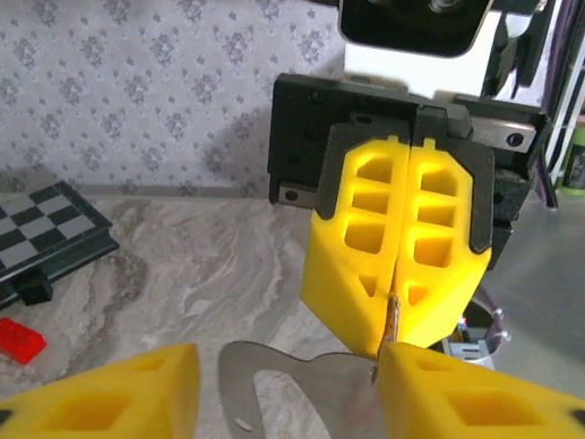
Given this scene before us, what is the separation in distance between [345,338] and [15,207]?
0.693 metres

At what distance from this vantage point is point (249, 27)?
2.116 ft

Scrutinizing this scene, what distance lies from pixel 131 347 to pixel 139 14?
1.569 feet

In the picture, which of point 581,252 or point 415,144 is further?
point 581,252

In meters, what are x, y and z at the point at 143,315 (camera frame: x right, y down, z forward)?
(-0.181, 0.116, 0.538)

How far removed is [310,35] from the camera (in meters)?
0.644

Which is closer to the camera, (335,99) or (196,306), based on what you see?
(335,99)

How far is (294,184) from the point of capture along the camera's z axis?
0.188m

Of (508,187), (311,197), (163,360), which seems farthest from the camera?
(311,197)

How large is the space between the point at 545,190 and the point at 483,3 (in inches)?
26.09

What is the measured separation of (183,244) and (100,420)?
58.2cm

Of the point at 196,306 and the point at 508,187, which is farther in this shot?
the point at 196,306

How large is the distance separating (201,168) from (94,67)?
0.240 metres

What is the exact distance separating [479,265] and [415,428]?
0.061 m

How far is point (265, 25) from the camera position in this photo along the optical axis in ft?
2.103

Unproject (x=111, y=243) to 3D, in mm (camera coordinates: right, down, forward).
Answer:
(-262, 35, 635)

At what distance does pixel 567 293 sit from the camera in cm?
54.8

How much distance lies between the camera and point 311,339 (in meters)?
0.505

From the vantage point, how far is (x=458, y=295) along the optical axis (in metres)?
0.118

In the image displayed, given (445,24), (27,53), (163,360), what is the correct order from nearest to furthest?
(163,360) → (445,24) → (27,53)

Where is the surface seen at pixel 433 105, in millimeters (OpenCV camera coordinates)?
(50, -40, 155)

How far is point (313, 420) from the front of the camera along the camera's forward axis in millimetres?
429

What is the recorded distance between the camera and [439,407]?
6.6cm
